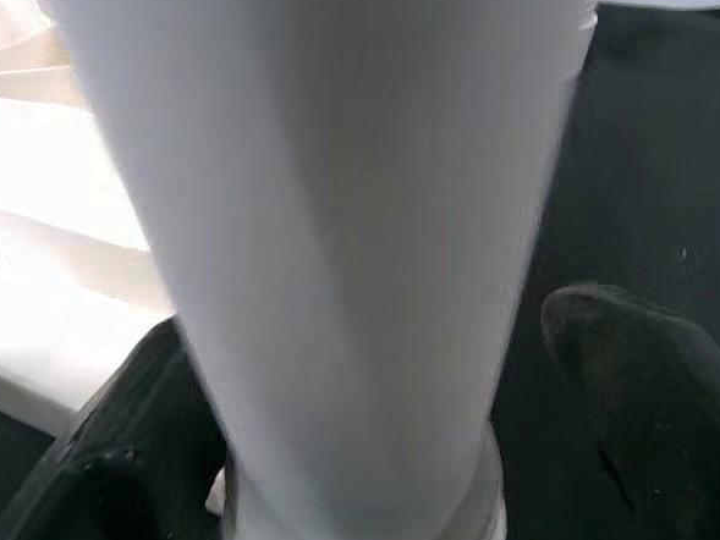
Let me know the depth of point (171, 436). 6.3cm
How far from the camera would you say point (709, 394) is? 6.1cm
distance camera point (624, 485) 7.2cm
Report the depth value at point (174, 517). 6.4cm
